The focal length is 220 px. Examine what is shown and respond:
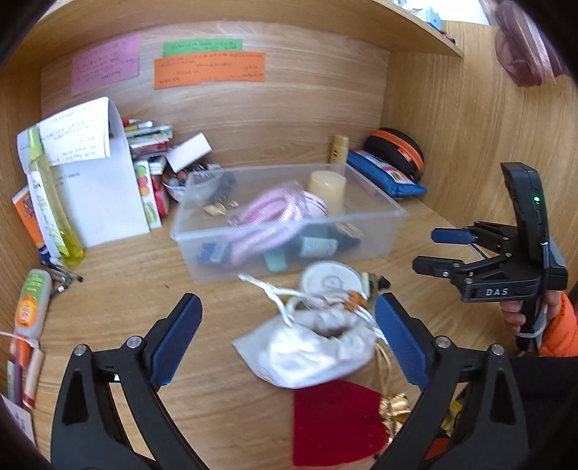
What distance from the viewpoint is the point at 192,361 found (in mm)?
160

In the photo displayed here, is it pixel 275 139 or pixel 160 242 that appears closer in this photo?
pixel 160 242

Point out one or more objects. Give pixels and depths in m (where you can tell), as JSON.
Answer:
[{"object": "pink cord", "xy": [275, 213]}, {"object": "cream cylinder", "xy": [327, 188], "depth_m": 0.306}, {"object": "white round lidded jar", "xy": [331, 278], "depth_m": 0.217}, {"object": "orange sleeve", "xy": [556, 325]}, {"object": "clear plastic bin", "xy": [394, 224]}, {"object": "white drawstring pouch", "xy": [318, 347], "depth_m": 0.121}]

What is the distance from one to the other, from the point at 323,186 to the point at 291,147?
0.659 feet

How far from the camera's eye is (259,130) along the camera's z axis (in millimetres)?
410

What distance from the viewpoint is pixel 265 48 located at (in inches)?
12.16

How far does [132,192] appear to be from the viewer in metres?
0.257

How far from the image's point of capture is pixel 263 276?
9.86 inches

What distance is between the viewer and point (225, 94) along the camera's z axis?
34.1 cm

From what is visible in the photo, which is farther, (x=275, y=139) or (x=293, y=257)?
(x=275, y=139)

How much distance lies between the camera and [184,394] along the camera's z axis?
133 mm

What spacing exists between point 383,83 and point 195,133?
46.5cm

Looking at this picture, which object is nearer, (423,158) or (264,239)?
(264,239)

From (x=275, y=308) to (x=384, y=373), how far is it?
12.6 centimetres

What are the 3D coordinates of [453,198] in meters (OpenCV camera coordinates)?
(0.343, -0.074, 0.366)

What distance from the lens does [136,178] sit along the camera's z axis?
9.91 inches

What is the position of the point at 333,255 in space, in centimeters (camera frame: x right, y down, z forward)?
(5.3, 2.5, 26.0)

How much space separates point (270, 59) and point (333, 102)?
0.176m
